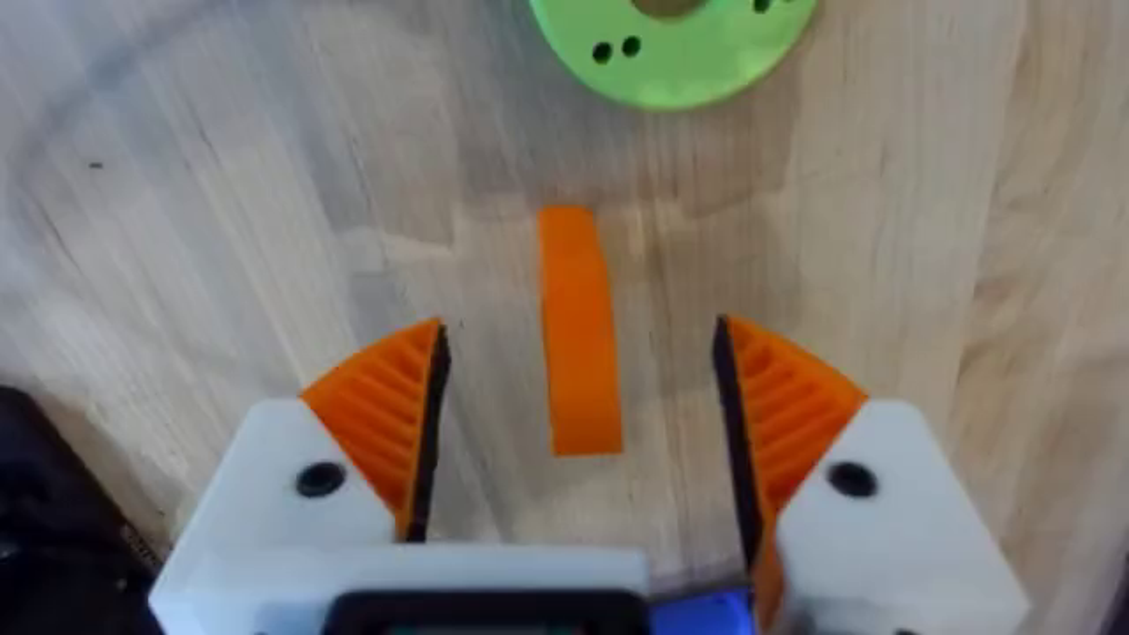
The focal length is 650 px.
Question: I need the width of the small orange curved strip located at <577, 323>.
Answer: Looks like 1.9 cm.

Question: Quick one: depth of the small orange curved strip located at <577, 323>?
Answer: Depth: 17.0 cm.

